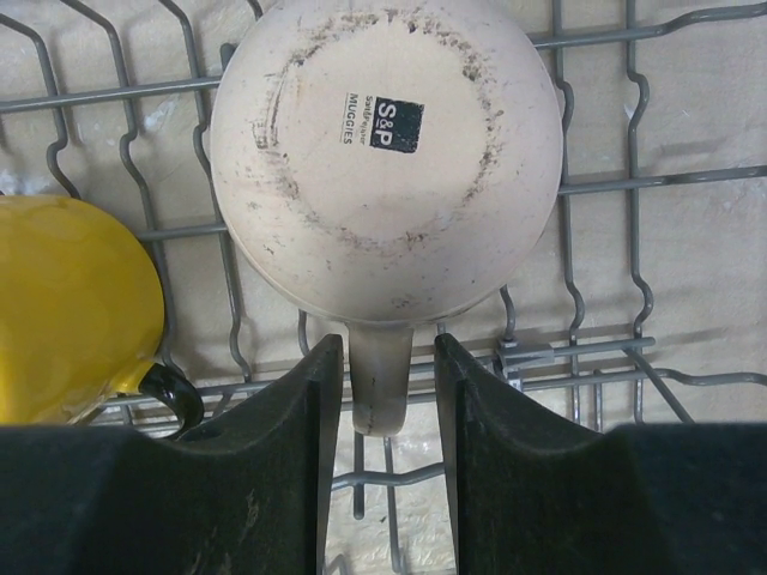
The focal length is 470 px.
**Question:** If you slide a card upward over the picture from the bottom, which of the tan mug @ (387,137) or the yellow-green mug @ (80,290) disappears later? Answer in JSON.
**Answer:** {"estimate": "the tan mug"}

**Question:** If you packed items into a bag while scanning the picture left to right, would the tan mug @ (387,137) go in after the yellow-green mug @ (80,290)? Answer in JSON.
**Answer:** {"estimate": "yes"}

**Question:** If each half of the frame held a separate inventory, which half's inventory, right or left, would contain the yellow-green mug @ (80,290)? Answer in JSON.
**Answer:** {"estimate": "left"}

